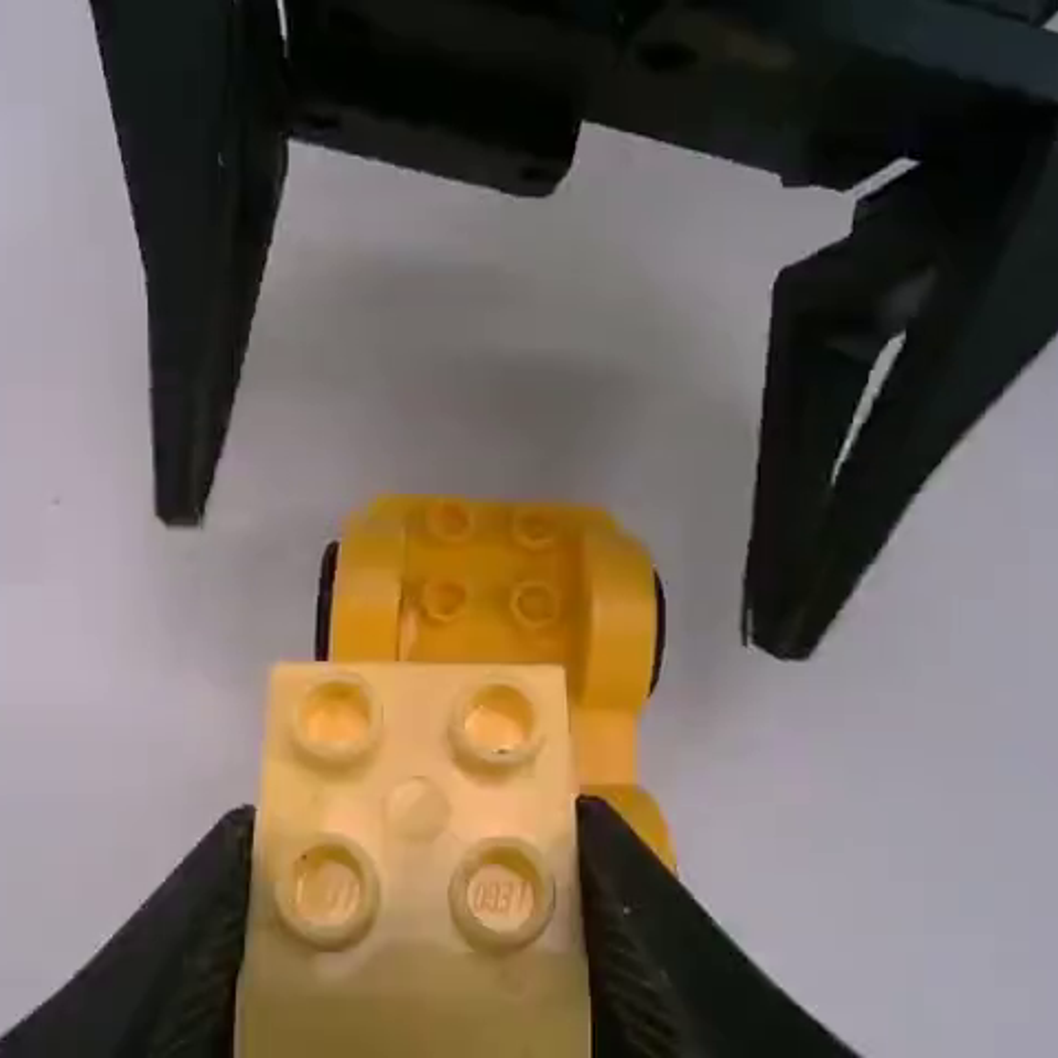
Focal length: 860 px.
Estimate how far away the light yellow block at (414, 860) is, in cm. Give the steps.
Actual span ~ 3.1 cm
Edge pixels: (254, 860), (576, 860)
Apparent span = 576 - 254 = 322 px
Depth = focal length * actual span / apparent span = 860 * 3.1 / 322 = 8.3 cm
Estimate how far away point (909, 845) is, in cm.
15.9
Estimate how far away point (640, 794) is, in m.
0.139
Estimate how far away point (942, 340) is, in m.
0.115
